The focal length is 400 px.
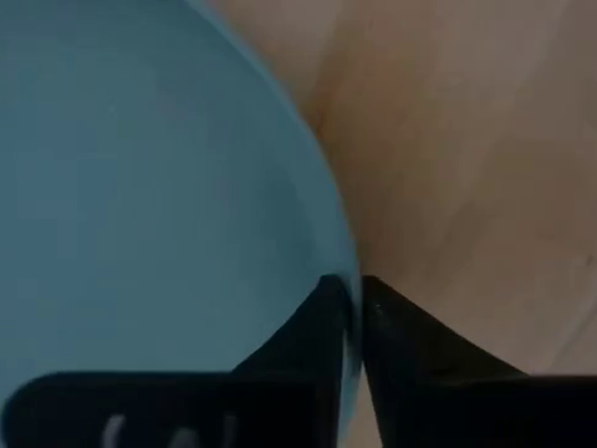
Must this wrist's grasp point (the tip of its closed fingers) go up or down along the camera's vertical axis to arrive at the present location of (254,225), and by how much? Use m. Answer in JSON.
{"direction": "up", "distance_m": 0.020}

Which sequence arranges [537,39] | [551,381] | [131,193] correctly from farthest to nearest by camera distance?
[131,193]
[537,39]
[551,381]

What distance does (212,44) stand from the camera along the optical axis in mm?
92

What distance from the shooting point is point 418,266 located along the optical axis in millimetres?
105

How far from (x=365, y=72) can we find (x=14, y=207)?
10.0cm

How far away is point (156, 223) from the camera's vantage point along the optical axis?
0.359ft

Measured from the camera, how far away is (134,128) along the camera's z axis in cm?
10.1

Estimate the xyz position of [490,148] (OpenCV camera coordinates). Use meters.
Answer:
(0.047, -0.018, 0.095)

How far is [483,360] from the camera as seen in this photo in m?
0.061

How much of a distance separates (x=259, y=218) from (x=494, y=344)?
0.243 ft

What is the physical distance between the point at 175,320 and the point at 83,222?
0.121 feet

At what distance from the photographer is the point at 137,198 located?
10.8cm

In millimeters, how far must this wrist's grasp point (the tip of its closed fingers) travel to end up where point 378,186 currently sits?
31

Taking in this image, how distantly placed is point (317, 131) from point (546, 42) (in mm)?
55

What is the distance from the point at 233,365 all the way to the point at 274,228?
0.044 m

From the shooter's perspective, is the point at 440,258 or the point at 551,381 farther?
the point at 440,258

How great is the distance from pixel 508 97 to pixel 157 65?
0.269 feet

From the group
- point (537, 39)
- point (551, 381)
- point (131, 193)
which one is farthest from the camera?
point (131, 193)

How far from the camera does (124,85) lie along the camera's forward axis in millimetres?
98

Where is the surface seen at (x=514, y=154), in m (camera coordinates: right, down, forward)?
(0.052, -0.017, 0.095)

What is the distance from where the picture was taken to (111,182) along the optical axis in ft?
0.351

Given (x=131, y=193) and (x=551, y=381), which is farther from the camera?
(x=131, y=193)

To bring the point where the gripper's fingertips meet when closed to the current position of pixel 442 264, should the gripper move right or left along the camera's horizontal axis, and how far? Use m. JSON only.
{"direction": "right", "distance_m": 0.022}

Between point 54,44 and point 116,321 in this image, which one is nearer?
point 54,44

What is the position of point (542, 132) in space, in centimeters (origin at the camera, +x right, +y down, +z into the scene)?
(5.8, -2.2, 9.3)

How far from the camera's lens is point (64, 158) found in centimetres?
10.6

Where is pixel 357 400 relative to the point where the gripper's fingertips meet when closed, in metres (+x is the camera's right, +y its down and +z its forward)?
(0.002, 0.033, 0.011)
